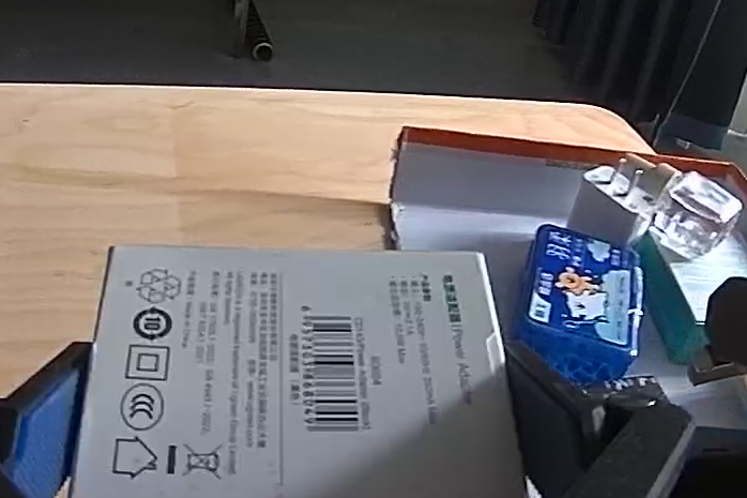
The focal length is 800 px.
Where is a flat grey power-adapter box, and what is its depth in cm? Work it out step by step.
Pixel: (296, 389)
Endpoints: (83, 404), (512, 411)
Size in the image = sqrt((512 - 83)^2 + (411 - 404)^2) = 429 px
True size ≈ 7.0 cm
Distance from the camera = focal length * true size / size in the image = 800 * 7.0 / 429 = 13.1 cm
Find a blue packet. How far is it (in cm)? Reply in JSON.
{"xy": [583, 290], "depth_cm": 35.3}
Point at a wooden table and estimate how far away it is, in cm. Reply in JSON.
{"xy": [47, 195], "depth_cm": 42.3}
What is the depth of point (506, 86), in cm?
148.9
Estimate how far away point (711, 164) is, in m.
0.448
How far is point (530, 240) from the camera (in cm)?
43.2
